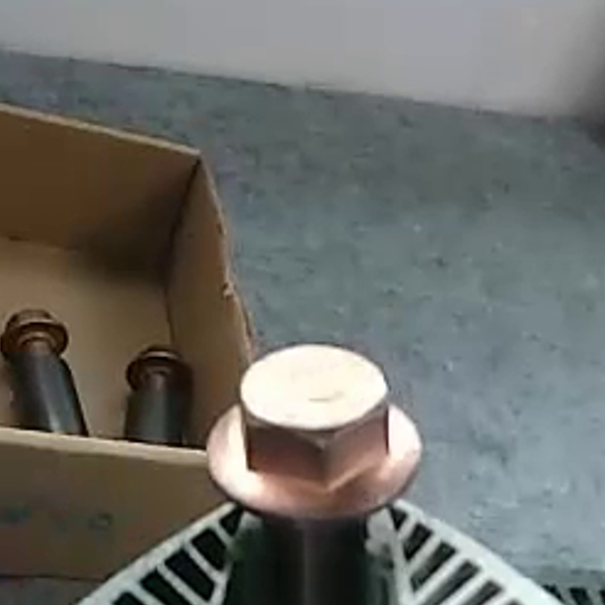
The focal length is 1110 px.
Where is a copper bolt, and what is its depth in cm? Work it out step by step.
Location: (313, 446)
Opposite edges: (239, 393), (402, 490)
Span in pixels = √((402 − 239)² + (490 − 393)²) = 190 px
Physical span ≈ 1.9 cm
Distance from the camera = focal length × physical span ÷ span in pixels = 1110 × 1.9 ÷ 190 = 11.1 cm
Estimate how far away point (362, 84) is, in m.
0.591
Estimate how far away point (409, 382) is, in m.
0.429
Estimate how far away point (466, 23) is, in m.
0.591
